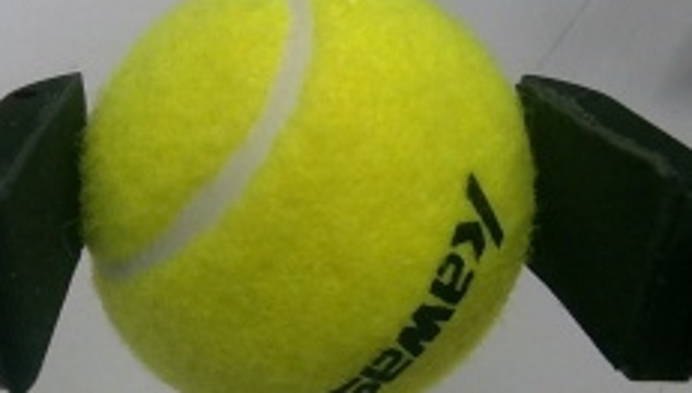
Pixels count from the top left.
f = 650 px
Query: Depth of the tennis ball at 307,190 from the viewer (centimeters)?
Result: 7.8cm
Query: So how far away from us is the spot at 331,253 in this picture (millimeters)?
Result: 79mm
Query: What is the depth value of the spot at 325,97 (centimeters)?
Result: 7.9cm
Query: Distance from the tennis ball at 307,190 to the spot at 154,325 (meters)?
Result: 0.030m
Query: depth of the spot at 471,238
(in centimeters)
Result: 8.8cm
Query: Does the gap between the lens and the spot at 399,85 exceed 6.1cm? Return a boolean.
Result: True
